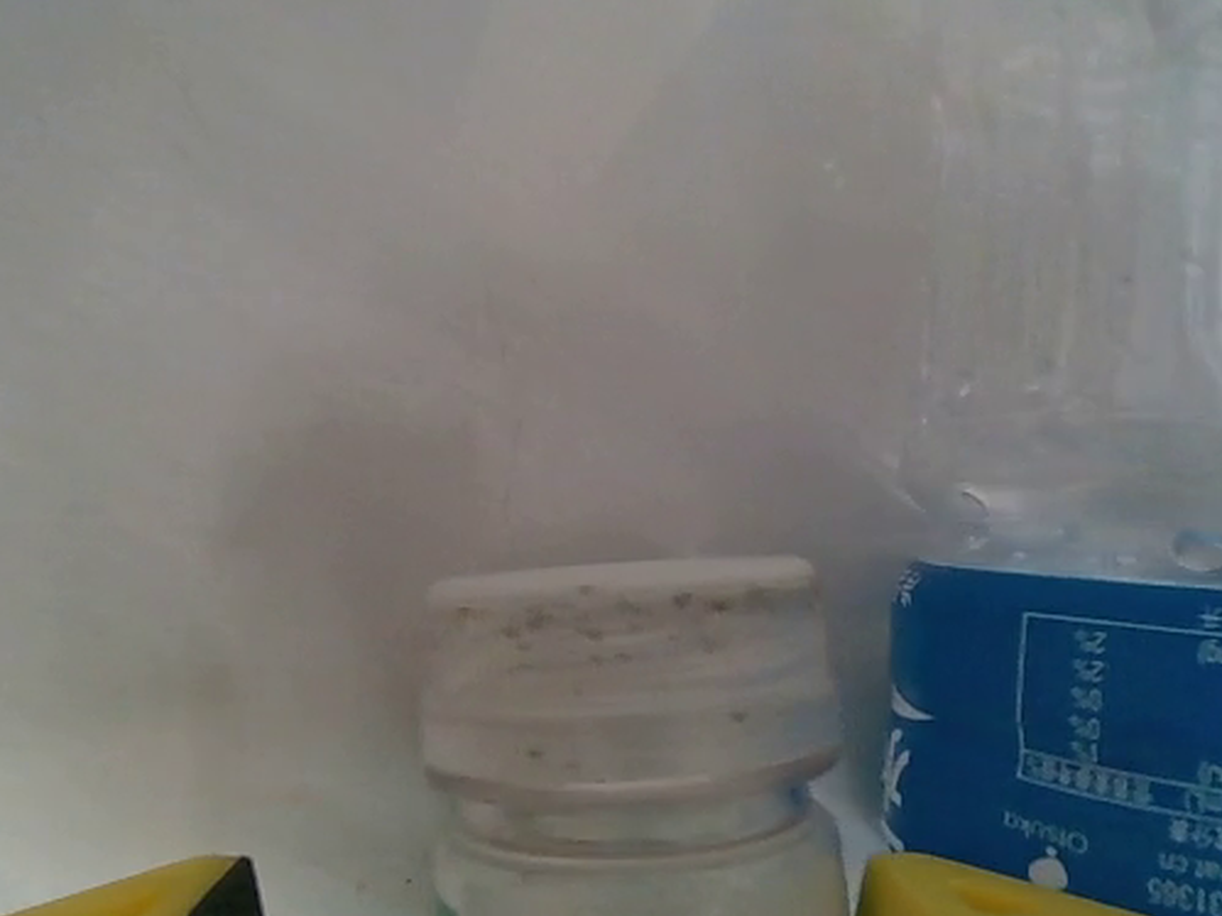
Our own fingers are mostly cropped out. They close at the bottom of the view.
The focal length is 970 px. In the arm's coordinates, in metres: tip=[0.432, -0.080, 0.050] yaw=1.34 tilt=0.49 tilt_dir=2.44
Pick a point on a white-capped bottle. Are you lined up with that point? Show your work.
White-capped bottle: pixel (625, 767)
Going straight down, the gripper lands at: (556, 903)
Error right in the image ≈ 0.003 m
Error up in the image ≈ 0.017 m
Image right, in the arm's axes = (cos(yaw), sin(yaw)) = (cos(1.34), sin(1.34)) = (0.229, 0.973)
Image up, in the arm's axes = (-sin(yaw), cos(yaw)) = (-0.973, 0.229)
Move = error right × image right + error up × image up = 0.003 × (0.229, 0.973) + 0.017 × (-0.973, 0.229) = (-0.016, 0.007) m
Goal = tip + move = (0.432, -0.080) + (-0.016, 0.007) = (0.416, -0.073) m
Length of the move = √((-0.016)² + 0.007²) = 0.017 m
Lined up (within 0.02 m)? 0.017 < 0.02, so yes
